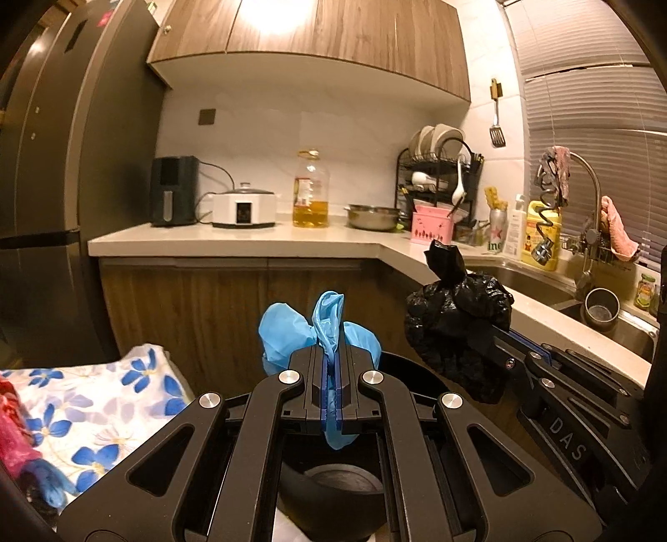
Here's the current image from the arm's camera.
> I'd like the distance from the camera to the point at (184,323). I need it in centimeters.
Around 72.2 cm
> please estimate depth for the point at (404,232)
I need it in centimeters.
Around 124.9 cm
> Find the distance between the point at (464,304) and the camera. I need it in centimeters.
Around 13.4 cm
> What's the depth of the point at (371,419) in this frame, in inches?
Around 2.6 in
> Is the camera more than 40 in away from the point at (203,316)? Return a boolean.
False
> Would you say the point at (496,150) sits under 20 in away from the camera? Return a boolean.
False
